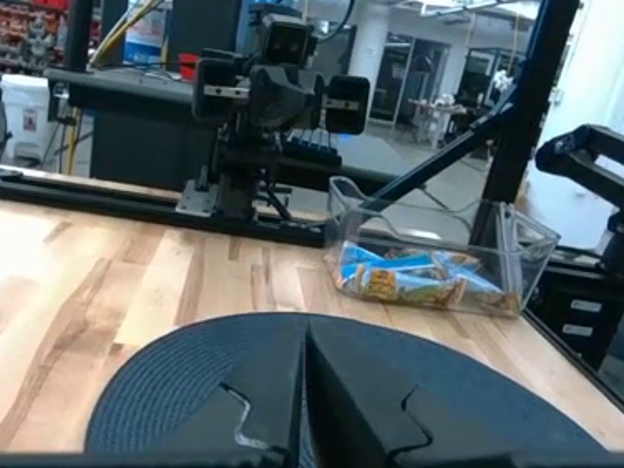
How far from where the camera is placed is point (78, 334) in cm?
53.3

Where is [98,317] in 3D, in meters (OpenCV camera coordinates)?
(-0.236, 0.093, 0.570)

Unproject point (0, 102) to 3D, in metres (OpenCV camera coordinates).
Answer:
(-2.136, -0.909, 3.485)

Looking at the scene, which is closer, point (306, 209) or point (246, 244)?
point (246, 244)

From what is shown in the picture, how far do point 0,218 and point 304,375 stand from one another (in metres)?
0.838

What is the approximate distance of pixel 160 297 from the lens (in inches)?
25.54

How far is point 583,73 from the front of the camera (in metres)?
4.074

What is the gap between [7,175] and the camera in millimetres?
979

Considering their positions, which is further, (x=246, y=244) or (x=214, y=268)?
(x=246, y=244)

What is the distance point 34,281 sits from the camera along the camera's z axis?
61.5 cm

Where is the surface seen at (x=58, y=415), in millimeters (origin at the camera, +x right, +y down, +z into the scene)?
(-206, 148, 412)

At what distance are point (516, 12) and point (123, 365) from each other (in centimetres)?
508.9

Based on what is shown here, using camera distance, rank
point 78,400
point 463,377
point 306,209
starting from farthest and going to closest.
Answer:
point 306,209
point 463,377
point 78,400

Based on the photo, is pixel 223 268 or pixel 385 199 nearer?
pixel 223 268

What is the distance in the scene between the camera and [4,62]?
3.796 meters

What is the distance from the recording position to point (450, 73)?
4977mm

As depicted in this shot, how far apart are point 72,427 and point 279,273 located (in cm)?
43.6

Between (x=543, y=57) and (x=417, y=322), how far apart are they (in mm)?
483

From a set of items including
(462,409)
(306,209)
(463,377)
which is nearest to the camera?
(462,409)

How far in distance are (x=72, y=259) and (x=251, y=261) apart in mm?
264

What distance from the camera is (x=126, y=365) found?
0.491 metres

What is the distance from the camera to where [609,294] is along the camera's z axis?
1.069m

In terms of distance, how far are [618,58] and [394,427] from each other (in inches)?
178.33
